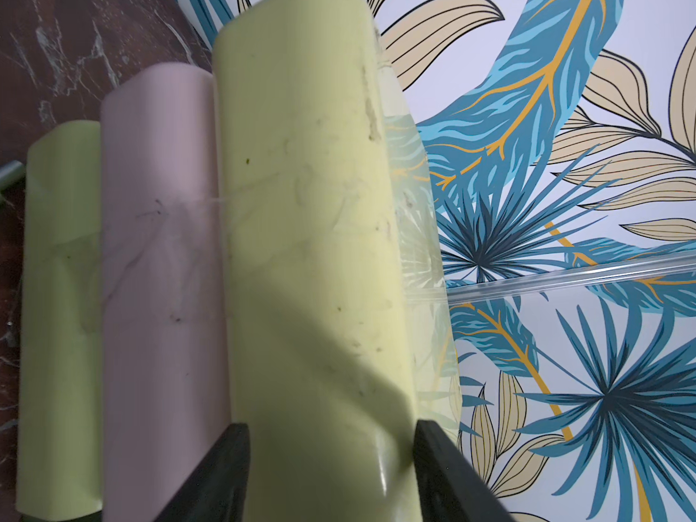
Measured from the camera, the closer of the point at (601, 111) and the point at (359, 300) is the point at (359, 300).
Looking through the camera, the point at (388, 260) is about 104 mm away.
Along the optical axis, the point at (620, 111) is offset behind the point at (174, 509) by 417 mm.
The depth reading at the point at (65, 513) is 140 mm.
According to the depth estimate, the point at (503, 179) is 582 mm from the camera.
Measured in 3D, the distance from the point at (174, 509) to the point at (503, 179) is 636 mm.
